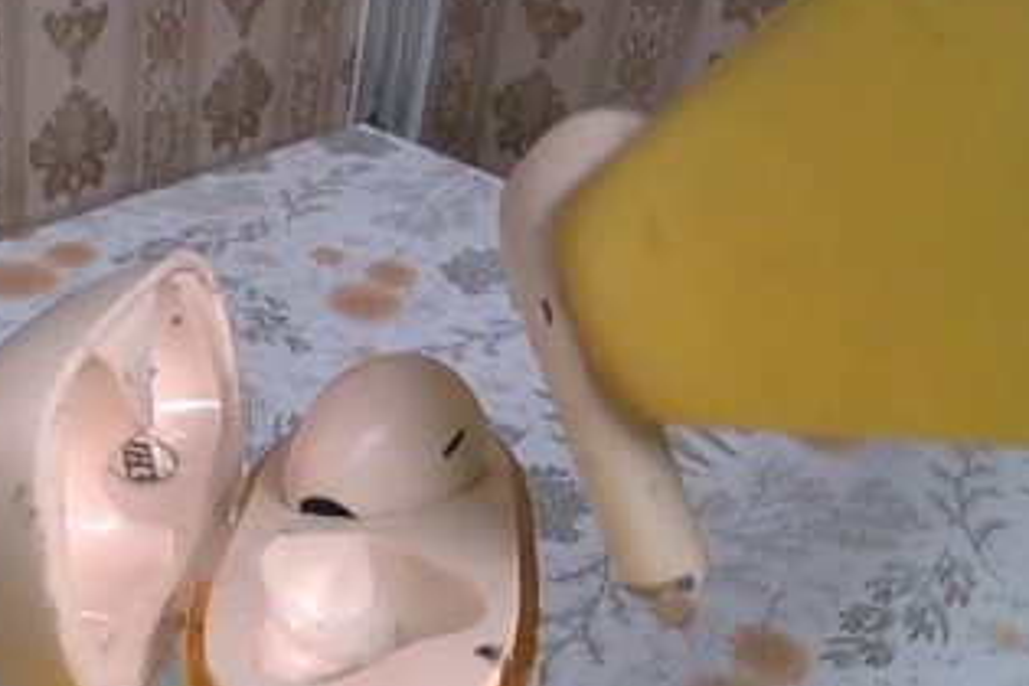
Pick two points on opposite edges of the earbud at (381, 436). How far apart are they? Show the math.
Real size ≈ 1.5 cm
Edges: (287, 455), (483, 416)
Size in the image = sqrt((483 - 287)^2 + (455 - 416)^2) = 200 px
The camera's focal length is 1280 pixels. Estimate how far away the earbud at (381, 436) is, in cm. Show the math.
Distance = focal length * real size / size in the image = 1280 * 1.5 / 200 = 9.6 cm
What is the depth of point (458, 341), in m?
0.657
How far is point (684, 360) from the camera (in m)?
0.074
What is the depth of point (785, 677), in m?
0.464
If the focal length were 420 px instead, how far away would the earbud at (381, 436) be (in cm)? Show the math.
Distance = focal length * real size / size in the image = 420 * 1.5 / 200 = 3.1 cm
